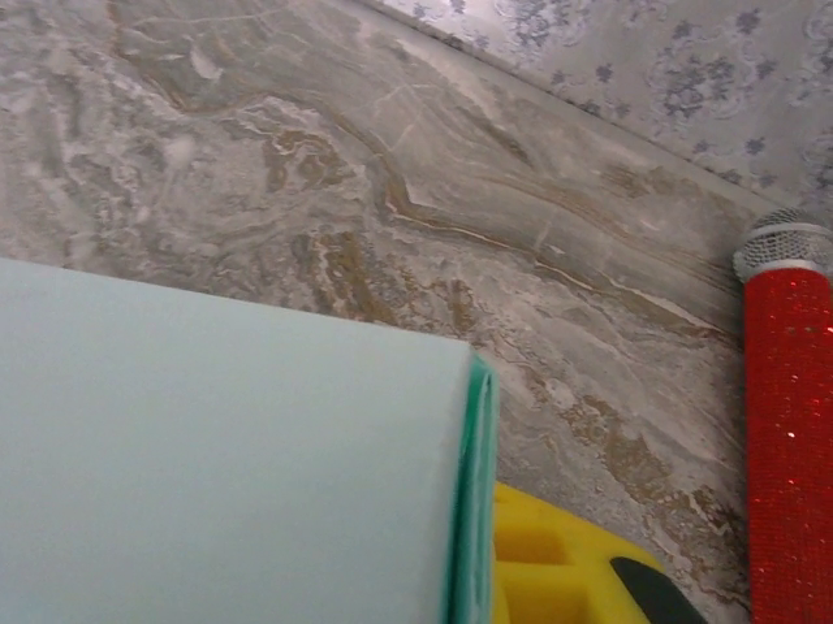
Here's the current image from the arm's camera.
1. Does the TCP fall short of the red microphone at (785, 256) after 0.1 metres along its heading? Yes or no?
Yes.
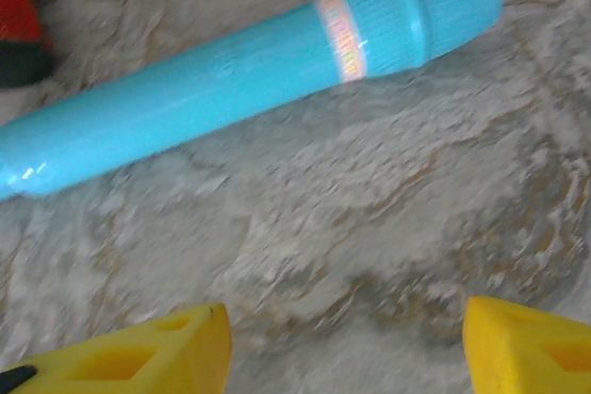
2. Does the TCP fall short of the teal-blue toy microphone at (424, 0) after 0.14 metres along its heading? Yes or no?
No.
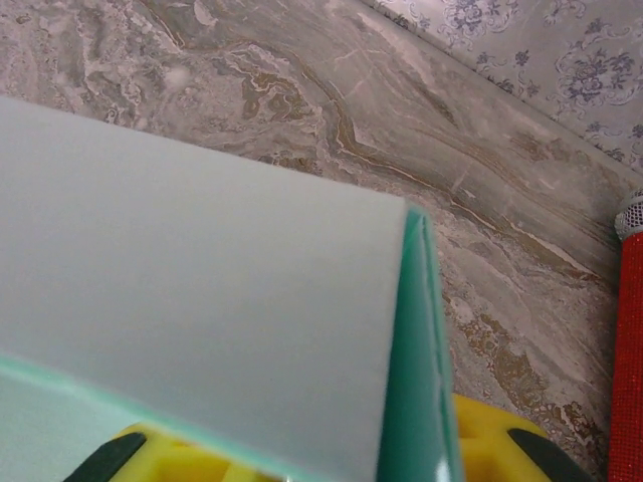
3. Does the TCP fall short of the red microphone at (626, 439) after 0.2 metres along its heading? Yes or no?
No.
